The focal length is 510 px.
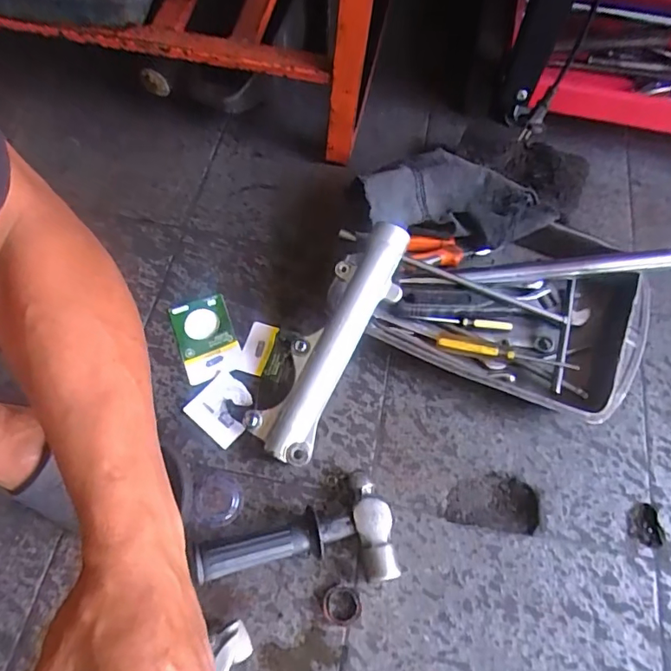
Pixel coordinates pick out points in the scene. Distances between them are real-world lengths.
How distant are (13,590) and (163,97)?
0.643m

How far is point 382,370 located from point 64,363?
1.227ft

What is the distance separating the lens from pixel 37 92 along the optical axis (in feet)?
2.391

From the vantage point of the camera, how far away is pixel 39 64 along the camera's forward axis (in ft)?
2.376

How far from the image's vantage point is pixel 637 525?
0.536m

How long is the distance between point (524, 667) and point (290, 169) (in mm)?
653

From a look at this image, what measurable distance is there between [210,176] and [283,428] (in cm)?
39.3

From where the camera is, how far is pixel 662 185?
0.734 m

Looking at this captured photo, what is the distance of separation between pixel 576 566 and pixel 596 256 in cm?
34.8

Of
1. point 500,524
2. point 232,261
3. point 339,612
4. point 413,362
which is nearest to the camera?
point 339,612

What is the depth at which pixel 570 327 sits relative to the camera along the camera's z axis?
61.3 cm

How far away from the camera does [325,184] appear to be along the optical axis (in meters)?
0.717

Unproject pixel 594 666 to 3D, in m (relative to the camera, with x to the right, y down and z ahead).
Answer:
(0.243, 0.311, 0.475)

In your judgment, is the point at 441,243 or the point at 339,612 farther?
the point at 441,243

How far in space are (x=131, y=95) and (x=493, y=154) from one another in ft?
1.706

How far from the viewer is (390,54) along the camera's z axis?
2.660ft

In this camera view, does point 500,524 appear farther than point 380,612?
Yes

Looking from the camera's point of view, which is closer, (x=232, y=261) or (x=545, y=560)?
(x=545, y=560)

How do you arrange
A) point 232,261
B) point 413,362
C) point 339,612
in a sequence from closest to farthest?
1. point 339,612
2. point 413,362
3. point 232,261

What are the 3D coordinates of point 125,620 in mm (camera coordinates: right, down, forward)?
(-101, 137, 242)

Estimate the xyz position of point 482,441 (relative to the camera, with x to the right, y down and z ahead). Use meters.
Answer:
(0.165, 0.119, 0.570)

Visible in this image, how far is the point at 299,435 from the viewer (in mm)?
530

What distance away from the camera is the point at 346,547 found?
1.686 ft
